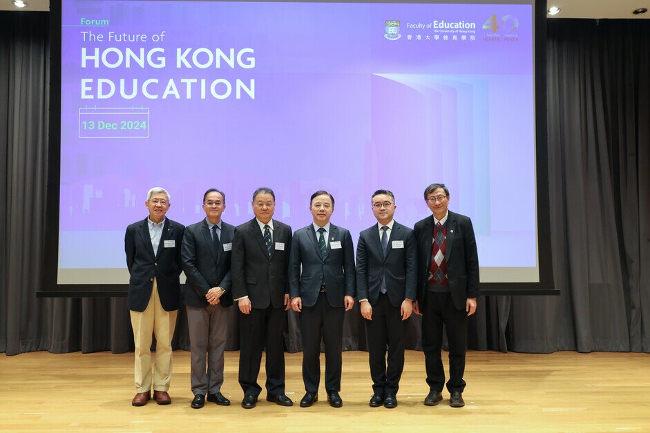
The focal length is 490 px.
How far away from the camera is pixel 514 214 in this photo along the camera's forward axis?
4.00m

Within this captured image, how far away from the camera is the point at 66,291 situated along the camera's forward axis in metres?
3.84

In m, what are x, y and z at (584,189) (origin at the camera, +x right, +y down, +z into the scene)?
(2.68, -0.28, 5.12)

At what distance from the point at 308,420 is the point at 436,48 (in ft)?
9.87

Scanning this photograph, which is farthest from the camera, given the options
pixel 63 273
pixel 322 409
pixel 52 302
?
pixel 52 302

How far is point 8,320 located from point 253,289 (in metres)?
3.22

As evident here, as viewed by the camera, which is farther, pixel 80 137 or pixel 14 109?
pixel 14 109

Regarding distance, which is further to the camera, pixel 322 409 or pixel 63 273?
pixel 63 273

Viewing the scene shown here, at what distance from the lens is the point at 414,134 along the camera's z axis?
13.2ft

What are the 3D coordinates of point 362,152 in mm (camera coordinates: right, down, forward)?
(309, -522, 4020)

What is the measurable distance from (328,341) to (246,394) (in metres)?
0.62

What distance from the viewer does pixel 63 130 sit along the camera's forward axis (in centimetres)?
392

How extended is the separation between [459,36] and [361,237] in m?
2.02

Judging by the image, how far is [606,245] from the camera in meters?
5.12

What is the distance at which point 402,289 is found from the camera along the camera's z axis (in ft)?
10.2

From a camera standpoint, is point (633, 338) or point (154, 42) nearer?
point (154, 42)

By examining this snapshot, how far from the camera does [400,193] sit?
13.1 feet

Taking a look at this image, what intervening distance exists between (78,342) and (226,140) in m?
2.74

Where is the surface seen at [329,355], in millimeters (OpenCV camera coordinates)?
(27, 895, 3172)

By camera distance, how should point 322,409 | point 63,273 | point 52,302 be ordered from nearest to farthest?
point 322,409, point 63,273, point 52,302

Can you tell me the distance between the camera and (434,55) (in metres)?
4.06

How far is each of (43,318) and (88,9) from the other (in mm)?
3050

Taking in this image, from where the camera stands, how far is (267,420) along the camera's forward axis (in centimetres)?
291
